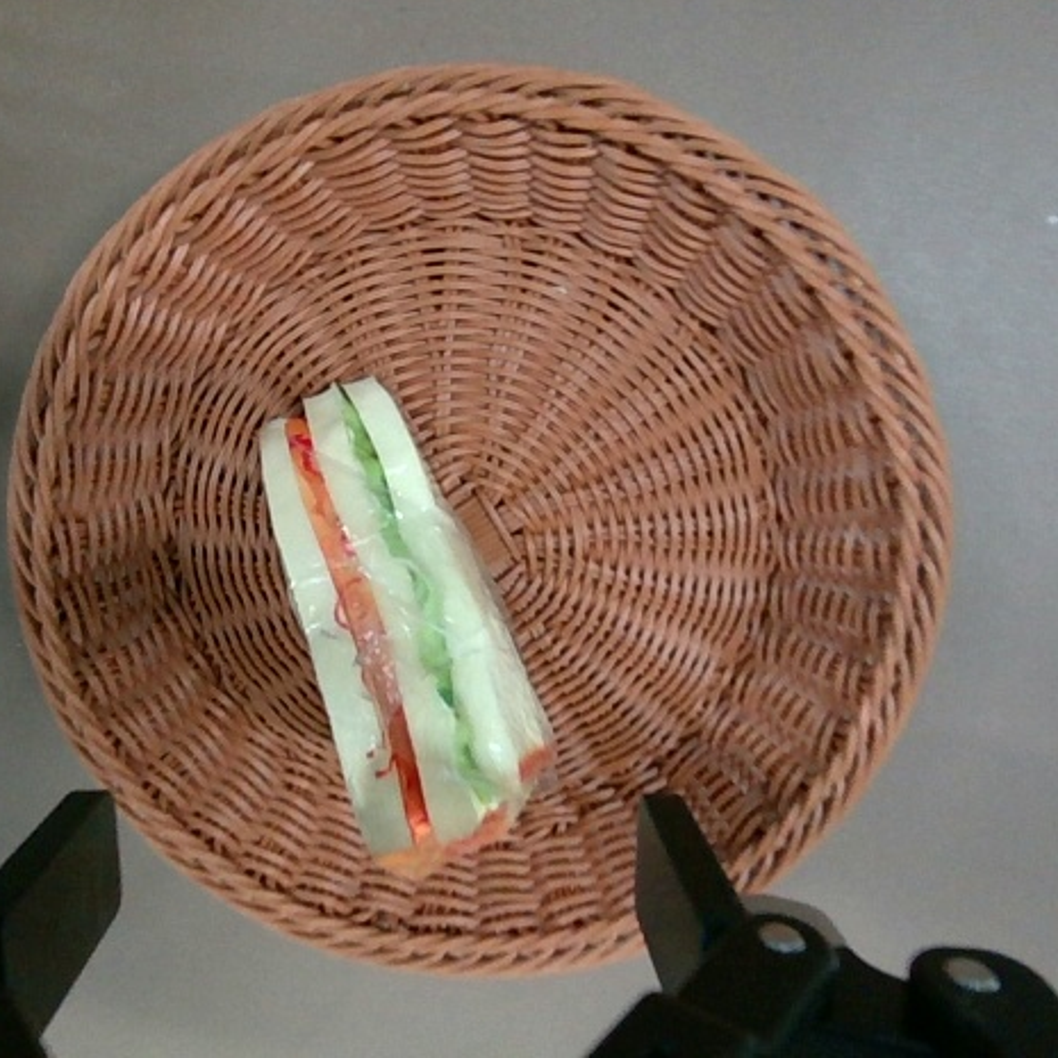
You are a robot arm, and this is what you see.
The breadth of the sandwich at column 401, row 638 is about 0.053 m.
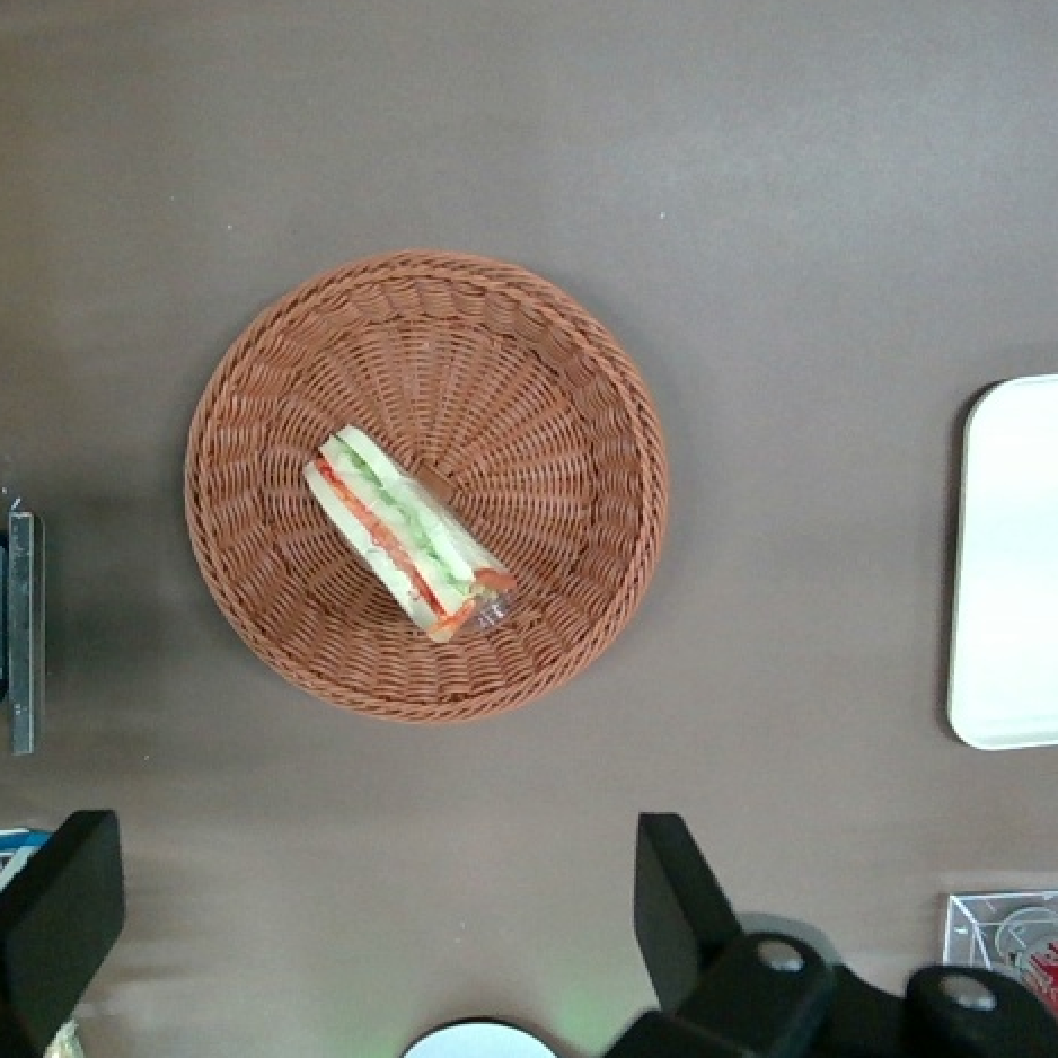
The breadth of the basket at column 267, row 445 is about 0.292 m.
